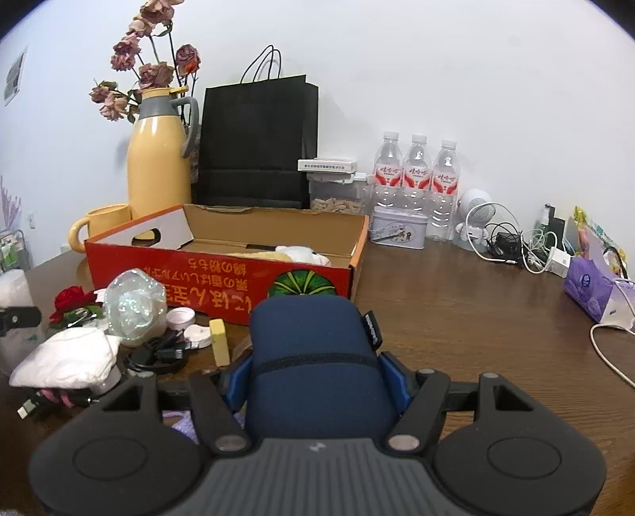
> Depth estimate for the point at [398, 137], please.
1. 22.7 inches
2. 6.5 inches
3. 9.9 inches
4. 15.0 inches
1.
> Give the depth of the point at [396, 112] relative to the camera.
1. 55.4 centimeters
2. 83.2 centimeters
1.
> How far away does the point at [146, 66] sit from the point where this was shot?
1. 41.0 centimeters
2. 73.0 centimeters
1.
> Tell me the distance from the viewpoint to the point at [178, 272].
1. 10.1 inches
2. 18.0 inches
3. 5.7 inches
1.
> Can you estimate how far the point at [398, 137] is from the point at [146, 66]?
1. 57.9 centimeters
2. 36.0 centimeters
1.
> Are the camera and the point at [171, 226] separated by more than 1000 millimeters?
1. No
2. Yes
1.
